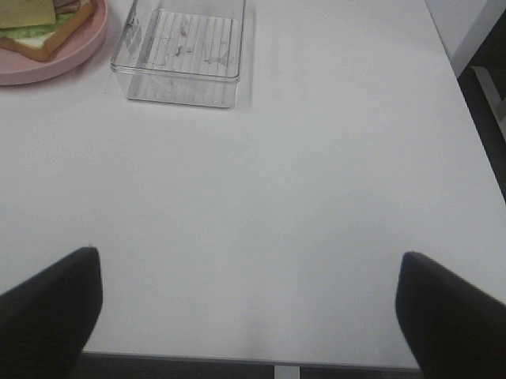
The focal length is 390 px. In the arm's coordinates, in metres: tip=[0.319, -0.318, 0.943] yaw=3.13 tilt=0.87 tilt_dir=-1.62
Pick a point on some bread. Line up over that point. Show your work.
Bread: at (37, 47)
Spot straight below the gripper: (233, 348)
Error right in the picture ≈ -0.221 m
Error up in the picture ≈ 0.303 m
Picture right, in the arm's axes = (cos(yaw), sin(yaw)) = (cos(3.13), sin(3.13)) = (-1.000, 0.012)
Picture up, in the arm's axes = (-sin(yaw), cos(yaw)) = (-0.012, -1.000)
Move = error right · picture right + error up · picture up = -0.221 · (-1.000, 0.012) + 0.303 · (-0.012, -1.000) = (0.217, -0.306) m
New position = tip + move = (0.319, -0.318) + (0.217, -0.306) = (0.536, -0.624) m
Length of the move = √(0.217² + (-0.306)²) = 0.375 m
Lined up before the move (within 0.02 m)? 0.375 ≥ 0.02, so no
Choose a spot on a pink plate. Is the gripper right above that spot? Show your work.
Pink plate: at (18, 69)
Spot straight below the gripper: (233, 348)
Error right in the picture ≈ -0.243 m
Error up in the picture ≈ 0.287 m
Picture right, in the arm's axes = (cos(yaw), sin(yaw)) = (cos(3.13), sin(3.13)) = (-1.000, 0.012)
Picture up, in the arm's axes = (-sin(yaw), cos(yaw)) = (-0.012, -1.000)
Move = error right · picture right + error up · picture up = -0.243 · (-1.000, 0.012) + 0.287 · (-0.012, -1.000) = (0.240, -0.290) m
New position = tip + move = (0.319, -0.318) + (0.240, -0.290) = (0.559, -0.608) m
Length of the move = √(0.240² + (-0.290)²) = 0.376 m
Lined up (within 0.02 m)? 0.376 ≥ 0.02, so no
